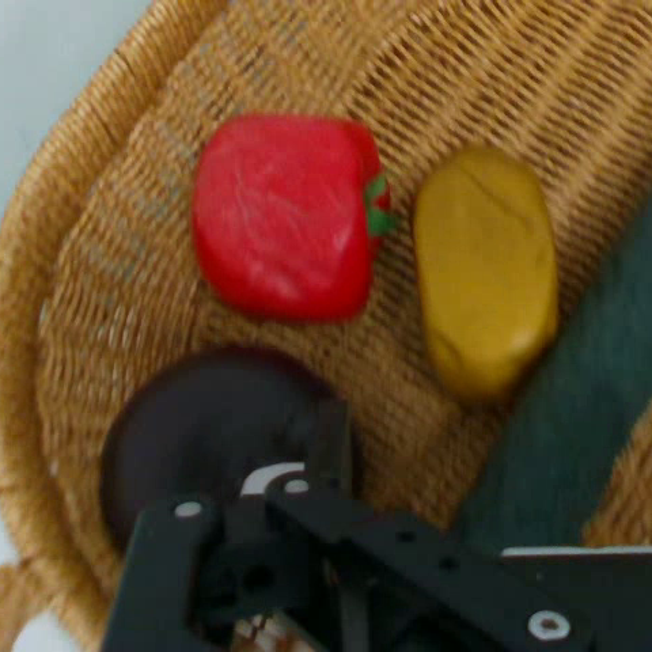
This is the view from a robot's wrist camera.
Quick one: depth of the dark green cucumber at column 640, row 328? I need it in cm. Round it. 28cm
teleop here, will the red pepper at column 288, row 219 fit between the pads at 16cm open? Yes
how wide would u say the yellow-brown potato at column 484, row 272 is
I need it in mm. 47mm
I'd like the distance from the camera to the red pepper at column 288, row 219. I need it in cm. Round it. 27cm
